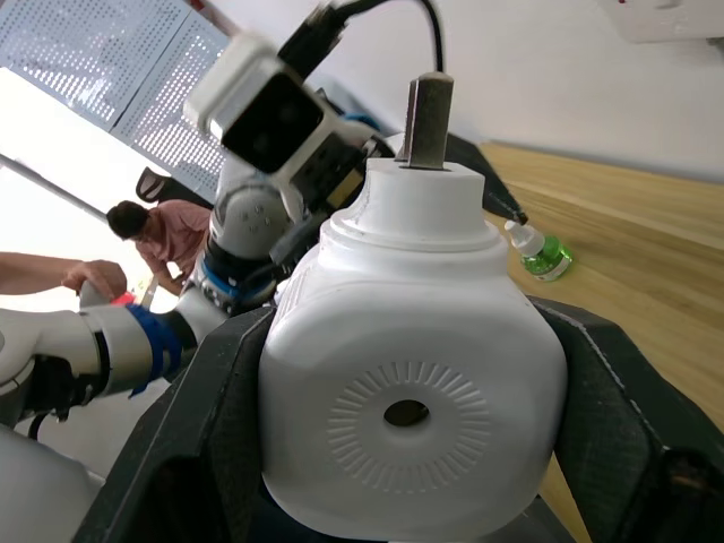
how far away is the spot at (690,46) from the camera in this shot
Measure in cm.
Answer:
26.8 cm
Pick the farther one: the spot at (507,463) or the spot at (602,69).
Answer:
the spot at (602,69)
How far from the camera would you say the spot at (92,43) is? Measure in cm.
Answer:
111.0 cm
